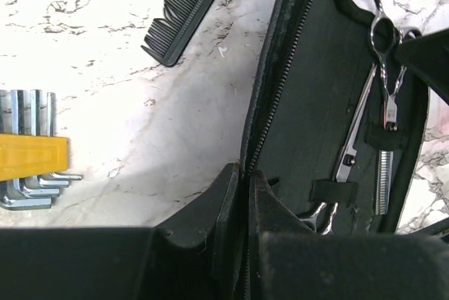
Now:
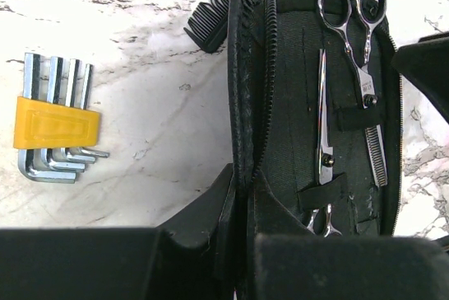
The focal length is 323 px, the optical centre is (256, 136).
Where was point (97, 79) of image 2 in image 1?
[60, 106]
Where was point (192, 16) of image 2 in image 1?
[147, 33]
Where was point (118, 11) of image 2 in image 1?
[72, 37]
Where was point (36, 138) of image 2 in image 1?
[6, 169]
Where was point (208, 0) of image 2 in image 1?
[162, 15]
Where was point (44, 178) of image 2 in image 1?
[20, 207]
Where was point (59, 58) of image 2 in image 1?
[19, 91]
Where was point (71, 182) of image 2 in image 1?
[47, 207]
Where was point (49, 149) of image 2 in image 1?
[21, 178]
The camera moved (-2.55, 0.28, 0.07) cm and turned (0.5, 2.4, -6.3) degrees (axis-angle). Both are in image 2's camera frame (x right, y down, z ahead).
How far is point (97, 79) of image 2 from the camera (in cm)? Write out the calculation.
Match in image 1: (60, 106)
Lens distortion: small
Without the rotation = (60, 106) rotated by (-0.5, -2.4, 6.3) degrees = (46, 85)
Disparity in x = 46 - 97 = -51 px
Pixels from centre = 46 - 256 = -210 px
Depth = (focal length * move right - pixels from centre * move ahead) / disparity = (323 * (-2.55) - (-210) * 0.07) / (-51) = (-823.65 - (-14.7)) / (-51) = -808.95 / (-51) = 15.9 cm
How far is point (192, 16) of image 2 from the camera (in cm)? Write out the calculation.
Match in image 1: (147, 33)
Lens distortion: small
Without the rotation = (147, 33) rotated by (-0.5, -2.4, 6.3) degrees = (144, 22)
Disparity in x = 144 - 192 = -48 px
Pixels from centre = 144 - 256 = -112 px
Depth = (focal length * move right - pixels from centre * move ahead) / disparity = (323 * (-2.55) - (-112) * 0.07) / (-48) = (-823.65 - (-7.84)) / (-48) = -815.81 / (-48) = 17.0 cm
